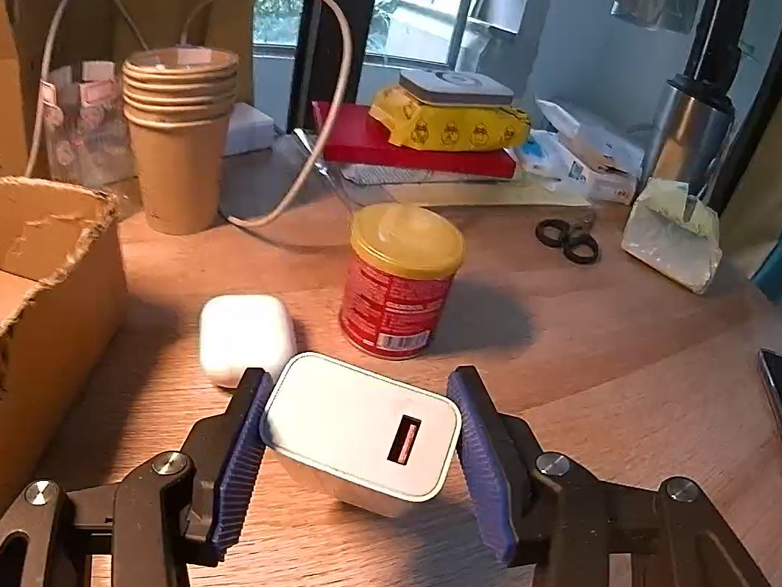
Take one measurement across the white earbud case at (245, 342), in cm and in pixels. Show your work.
True size ≈ 4.5 cm
Edge pixels: (198, 342), (295, 342)
Size in pixels = 295 - 198 = 97 px
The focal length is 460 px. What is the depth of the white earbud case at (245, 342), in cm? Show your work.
Depth = focal length * true size / size in pixels = 460 * 4.5 / 97 = 21.3 cm
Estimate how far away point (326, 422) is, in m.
0.10
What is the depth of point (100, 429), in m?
0.16
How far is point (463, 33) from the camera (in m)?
2.04
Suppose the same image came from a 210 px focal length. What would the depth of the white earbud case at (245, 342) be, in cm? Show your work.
Depth = focal length * true size / size in pixels = 210 * 4.5 / 97 = 9.7 cm
